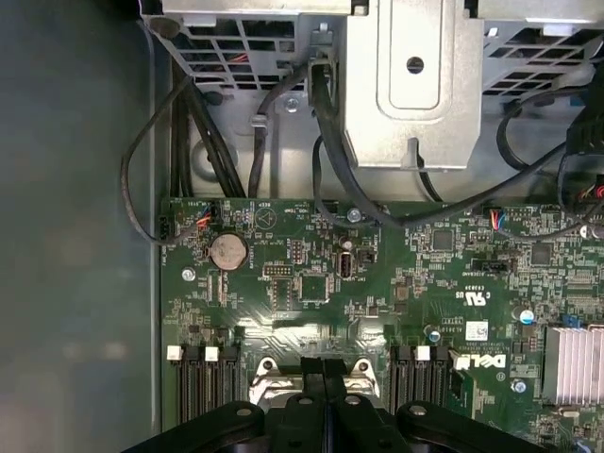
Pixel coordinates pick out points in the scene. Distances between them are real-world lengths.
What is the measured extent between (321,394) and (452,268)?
0.432 feet

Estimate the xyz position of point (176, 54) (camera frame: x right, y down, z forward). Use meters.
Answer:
(-0.057, -0.081, 0.170)

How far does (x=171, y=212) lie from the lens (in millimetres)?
217

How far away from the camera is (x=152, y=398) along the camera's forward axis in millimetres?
216

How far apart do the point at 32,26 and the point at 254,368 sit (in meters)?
0.189

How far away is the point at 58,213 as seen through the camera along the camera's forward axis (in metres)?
0.127

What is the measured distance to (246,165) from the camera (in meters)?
0.232

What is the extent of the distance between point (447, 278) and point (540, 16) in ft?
0.450

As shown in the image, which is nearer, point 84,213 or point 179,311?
point 84,213

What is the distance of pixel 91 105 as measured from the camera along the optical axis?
0.146 metres

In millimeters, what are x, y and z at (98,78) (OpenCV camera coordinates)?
(-83, -63, 152)

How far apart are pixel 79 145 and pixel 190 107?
0.092m

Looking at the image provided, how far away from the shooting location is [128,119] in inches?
7.11

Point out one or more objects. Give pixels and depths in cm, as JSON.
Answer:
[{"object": "metal drive cage", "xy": [415, 85], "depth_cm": 13.2}]

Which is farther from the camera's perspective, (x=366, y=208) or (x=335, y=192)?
(x=335, y=192)

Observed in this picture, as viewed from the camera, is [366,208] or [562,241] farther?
[562,241]

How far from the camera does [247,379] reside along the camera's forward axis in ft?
0.730

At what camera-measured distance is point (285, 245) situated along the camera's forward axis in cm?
21.9
